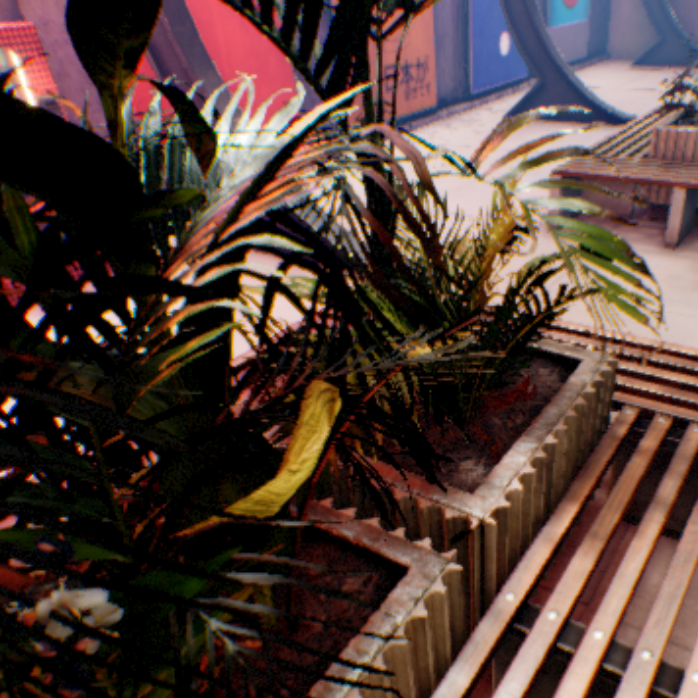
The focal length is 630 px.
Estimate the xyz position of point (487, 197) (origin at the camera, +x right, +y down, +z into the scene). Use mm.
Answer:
(1752, -1809, 7866)

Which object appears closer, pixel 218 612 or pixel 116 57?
pixel 116 57

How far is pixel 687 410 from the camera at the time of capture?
2573 mm

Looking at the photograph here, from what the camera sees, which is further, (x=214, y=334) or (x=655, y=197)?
(x=655, y=197)

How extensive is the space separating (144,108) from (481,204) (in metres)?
3.87

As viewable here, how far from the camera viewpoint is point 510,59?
45.6 ft

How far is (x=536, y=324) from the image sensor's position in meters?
2.09

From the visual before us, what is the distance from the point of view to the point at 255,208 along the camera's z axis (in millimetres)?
1093

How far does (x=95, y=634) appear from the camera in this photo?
77 cm

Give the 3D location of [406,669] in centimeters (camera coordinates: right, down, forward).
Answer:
(15, 83, 151)

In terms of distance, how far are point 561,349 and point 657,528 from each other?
0.87 meters

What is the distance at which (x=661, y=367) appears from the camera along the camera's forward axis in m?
2.96

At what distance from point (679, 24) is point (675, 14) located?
0.26 meters

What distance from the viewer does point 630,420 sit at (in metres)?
2.57

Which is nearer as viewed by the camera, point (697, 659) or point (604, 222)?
point (697, 659)

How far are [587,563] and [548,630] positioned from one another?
31 centimetres

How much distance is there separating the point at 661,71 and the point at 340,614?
1802 centimetres

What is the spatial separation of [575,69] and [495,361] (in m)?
17.0

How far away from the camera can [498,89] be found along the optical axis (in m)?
13.8

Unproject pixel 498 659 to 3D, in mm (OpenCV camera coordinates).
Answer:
(510, 1058, 1954)

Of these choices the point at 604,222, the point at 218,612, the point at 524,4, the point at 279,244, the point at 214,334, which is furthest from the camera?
the point at 524,4

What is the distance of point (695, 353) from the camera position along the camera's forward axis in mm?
2976

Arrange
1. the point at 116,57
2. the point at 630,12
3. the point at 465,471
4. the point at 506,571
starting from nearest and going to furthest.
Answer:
the point at 116,57 → the point at 506,571 → the point at 465,471 → the point at 630,12
